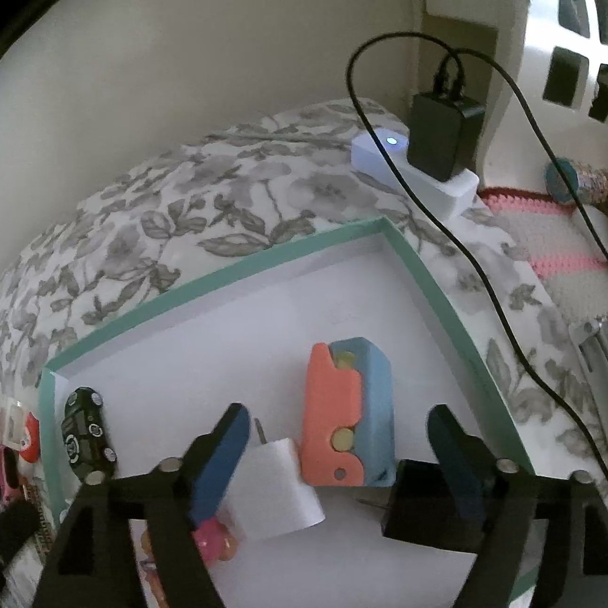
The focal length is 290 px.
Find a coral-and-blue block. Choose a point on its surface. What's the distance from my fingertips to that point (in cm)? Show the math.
Where the fingertips would meet: at (338, 408), depth ≈ 12.9 cm
Coral-and-blue block: at (348, 412), depth ≈ 11.7 cm
Forward = object depth - fingertip depth = 11.7 - 12.9 = -1.2 cm
Right of the fingertips ≈ 0.4 cm
Down from the fingertips ≈ -0.2 cm
Total distance = √(forward² + right² + down²) = √((-1.2)² + 0.4² + (-0.2)²) = 1.3 cm
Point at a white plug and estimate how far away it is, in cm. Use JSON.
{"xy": [279, 487], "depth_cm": 10.9}
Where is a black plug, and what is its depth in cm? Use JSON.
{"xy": [429, 508], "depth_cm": 9.5}
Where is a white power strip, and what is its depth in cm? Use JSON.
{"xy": [415, 176], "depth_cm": 19.8}
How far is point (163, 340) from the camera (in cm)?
17.3
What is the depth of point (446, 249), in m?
0.195
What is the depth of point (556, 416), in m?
0.137
